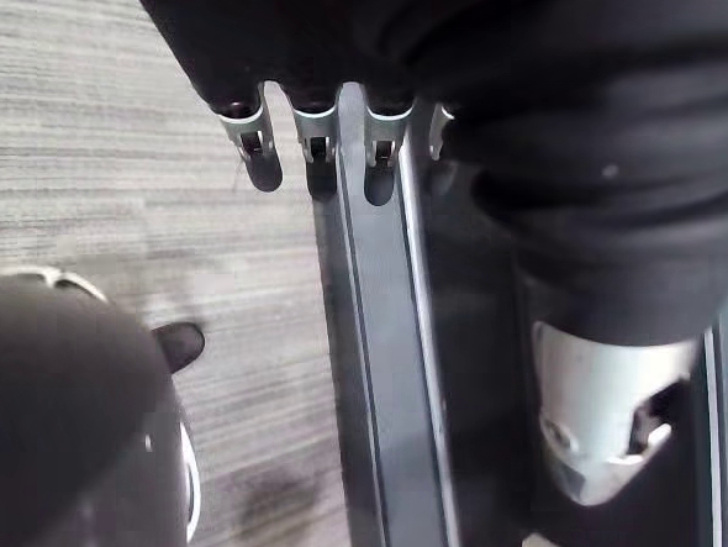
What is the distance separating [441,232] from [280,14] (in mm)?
534

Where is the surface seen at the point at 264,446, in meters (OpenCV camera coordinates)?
(-0.150, 0.263, 0.564)

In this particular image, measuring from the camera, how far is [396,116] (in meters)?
0.12

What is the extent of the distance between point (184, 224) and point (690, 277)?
22.87 inches

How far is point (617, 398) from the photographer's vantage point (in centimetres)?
8.6

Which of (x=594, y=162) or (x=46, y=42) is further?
(x=46, y=42)

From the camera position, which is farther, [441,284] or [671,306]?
[441,284]

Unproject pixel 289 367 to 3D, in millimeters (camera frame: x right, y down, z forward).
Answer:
(-118, 150, 594)

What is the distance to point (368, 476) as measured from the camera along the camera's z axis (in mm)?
537

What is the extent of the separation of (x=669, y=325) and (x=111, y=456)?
140 mm

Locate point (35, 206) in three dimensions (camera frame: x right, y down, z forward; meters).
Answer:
(-0.410, -0.083, 0.473)

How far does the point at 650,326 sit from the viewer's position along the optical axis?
7.2 cm

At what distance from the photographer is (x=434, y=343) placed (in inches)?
22.48

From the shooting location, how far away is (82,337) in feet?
0.35

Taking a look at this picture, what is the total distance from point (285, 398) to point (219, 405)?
9.8cm

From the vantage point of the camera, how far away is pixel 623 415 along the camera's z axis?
0.09 meters

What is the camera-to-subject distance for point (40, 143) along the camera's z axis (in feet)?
1.58

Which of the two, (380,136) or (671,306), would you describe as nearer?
(671,306)

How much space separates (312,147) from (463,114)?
90mm

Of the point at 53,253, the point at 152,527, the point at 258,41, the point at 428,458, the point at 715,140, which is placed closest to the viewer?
the point at 715,140

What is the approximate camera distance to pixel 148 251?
1.715 ft

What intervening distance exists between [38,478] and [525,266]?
0.12 metres

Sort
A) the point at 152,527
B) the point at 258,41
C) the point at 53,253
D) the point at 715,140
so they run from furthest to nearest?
the point at 53,253 > the point at 152,527 > the point at 258,41 > the point at 715,140
